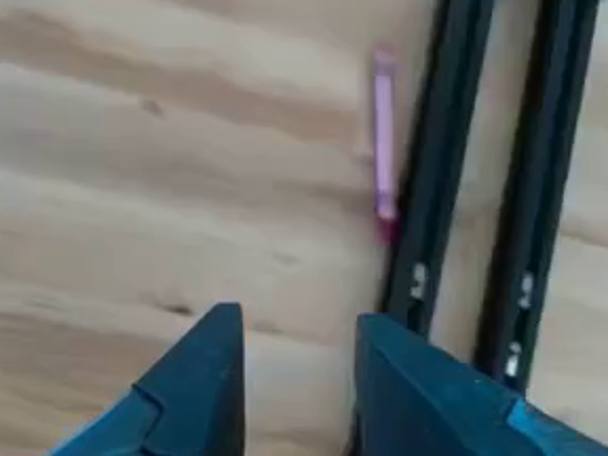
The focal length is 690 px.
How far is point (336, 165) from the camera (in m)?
0.321
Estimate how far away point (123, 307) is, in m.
0.298
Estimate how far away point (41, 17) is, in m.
0.293
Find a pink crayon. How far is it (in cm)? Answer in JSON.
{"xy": [385, 165], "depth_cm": 32.1}
